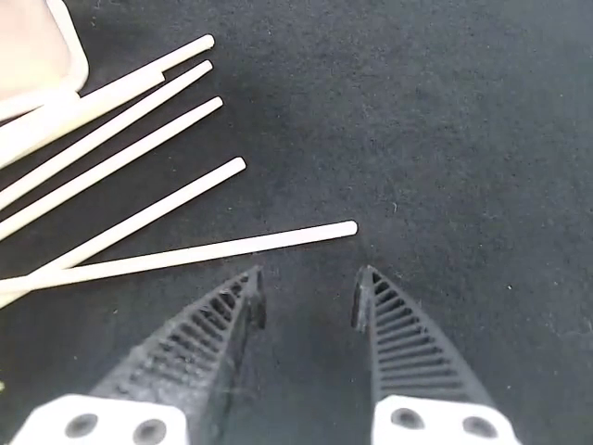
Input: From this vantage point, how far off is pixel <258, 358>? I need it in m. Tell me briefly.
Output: Maybe 0.162 m.
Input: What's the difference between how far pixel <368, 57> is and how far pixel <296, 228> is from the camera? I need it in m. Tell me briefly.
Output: About 0.029 m.
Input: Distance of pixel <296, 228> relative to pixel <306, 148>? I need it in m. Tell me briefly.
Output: Estimated: 0.038 m.
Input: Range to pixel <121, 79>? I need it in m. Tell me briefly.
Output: Maybe 0.196 m.
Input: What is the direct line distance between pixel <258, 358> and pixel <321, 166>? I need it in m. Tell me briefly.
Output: Close to 0.086 m.
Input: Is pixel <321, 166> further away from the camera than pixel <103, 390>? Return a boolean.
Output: True
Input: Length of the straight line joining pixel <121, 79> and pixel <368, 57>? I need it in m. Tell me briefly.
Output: Straight line: 0.118 m.
